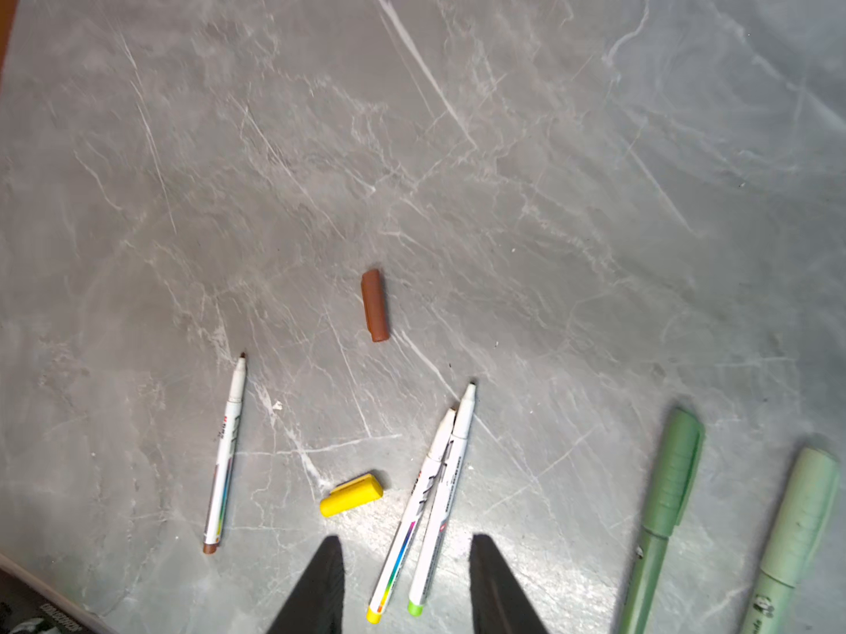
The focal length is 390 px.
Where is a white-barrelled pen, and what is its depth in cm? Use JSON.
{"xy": [225, 453], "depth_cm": 26.8}
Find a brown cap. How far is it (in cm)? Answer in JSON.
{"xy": [371, 279], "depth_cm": 24.2}
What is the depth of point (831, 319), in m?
0.182
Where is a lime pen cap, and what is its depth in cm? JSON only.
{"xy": [678, 456], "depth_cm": 18.7}
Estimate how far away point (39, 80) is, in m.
0.371
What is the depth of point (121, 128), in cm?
33.2
